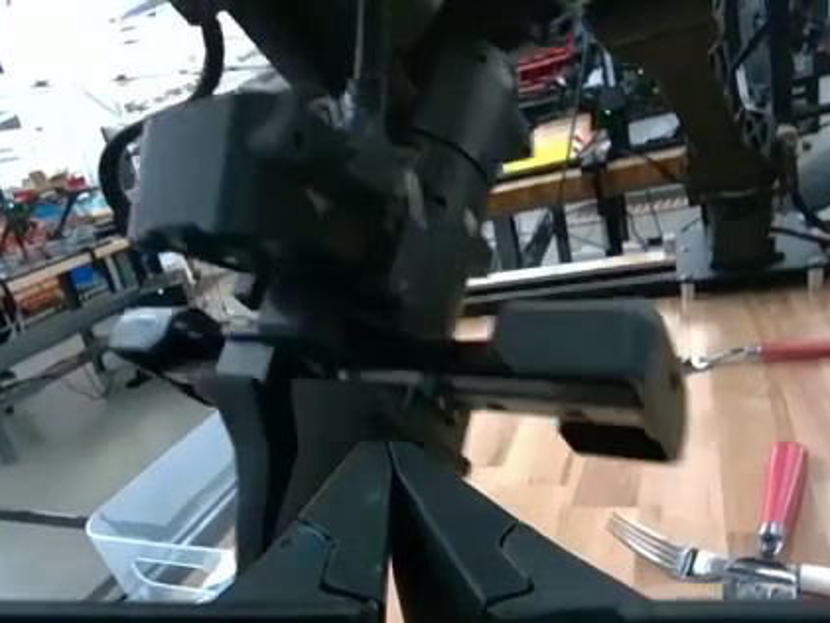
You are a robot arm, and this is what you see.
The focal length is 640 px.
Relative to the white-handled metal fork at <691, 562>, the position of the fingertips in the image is higher.
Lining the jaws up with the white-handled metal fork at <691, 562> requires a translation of 17 centimetres right and 15 centimetres down.
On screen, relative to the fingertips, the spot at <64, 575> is lower.
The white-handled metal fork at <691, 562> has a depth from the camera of 33 centimetres.
